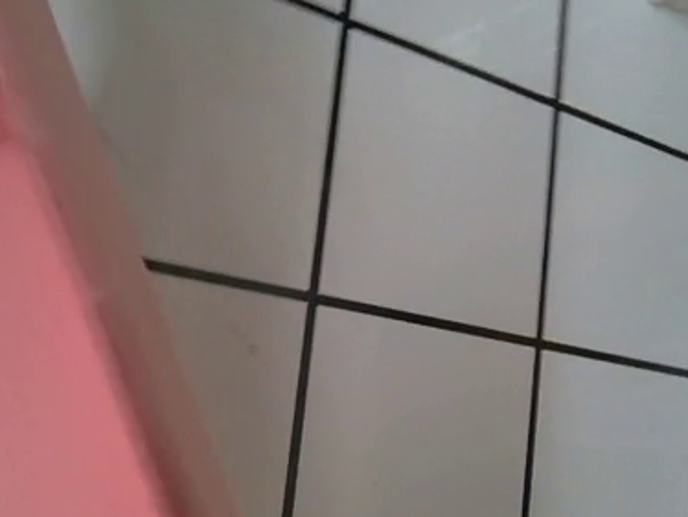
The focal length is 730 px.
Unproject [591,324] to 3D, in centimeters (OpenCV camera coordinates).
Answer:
(10.2, 2.8, 30.2)

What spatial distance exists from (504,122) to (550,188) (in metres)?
0.033

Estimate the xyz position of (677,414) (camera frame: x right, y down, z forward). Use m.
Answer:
(0.148, 0.069, 0.320)

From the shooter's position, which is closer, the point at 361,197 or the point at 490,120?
the point at 361,197

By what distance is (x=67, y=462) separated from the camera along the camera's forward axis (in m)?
0.196

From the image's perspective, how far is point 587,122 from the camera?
317 millimetres

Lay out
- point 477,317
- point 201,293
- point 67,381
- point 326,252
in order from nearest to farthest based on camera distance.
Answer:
1. point 67,381
2. point 201,293
3. point 326,252
4. point 477,317

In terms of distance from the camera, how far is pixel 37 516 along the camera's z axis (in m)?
0.190

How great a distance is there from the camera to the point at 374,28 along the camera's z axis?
0.271m

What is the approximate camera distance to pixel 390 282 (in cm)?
25.8

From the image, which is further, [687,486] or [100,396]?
[687,486]

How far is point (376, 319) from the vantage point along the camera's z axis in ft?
0.830

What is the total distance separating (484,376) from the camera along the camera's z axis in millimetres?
272

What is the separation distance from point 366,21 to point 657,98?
0.152 m

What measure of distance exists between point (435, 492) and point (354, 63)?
0.155 m

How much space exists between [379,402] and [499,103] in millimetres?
128

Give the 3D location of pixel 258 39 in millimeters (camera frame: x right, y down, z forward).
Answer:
(-28, -72, 248)

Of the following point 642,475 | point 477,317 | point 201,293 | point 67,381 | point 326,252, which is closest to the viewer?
point 67,381

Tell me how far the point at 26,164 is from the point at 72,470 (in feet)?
0.284

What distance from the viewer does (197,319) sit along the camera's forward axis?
0.729 ft

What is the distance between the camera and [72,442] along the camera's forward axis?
7.77 inches

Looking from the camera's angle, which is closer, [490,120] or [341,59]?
[341,59]

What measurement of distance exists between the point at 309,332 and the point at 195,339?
0.129 feet
